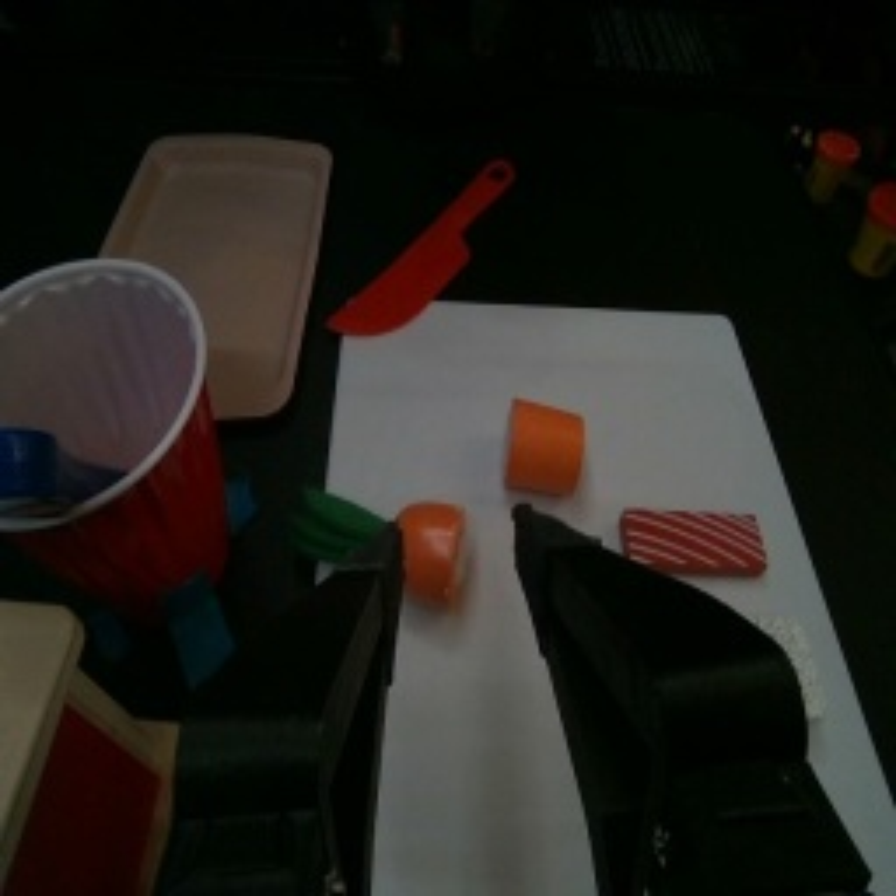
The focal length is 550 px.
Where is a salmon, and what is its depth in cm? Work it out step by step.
Location: (691, 537)
Edges: (620, 540), (763, 546)
Span in pixels = sqrt((763 - 620)^2 + (546 - 540)^2) = 143 px
Real span ≈ 7.5 cm
Distance = focal length * real span / span in pixels = 550 * 7.5 / 143 = 28.8 cm
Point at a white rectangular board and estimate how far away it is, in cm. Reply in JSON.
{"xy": [698, 386], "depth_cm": 35.2}
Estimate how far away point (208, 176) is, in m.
0.432
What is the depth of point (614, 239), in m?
0.415
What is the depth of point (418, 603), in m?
0.282
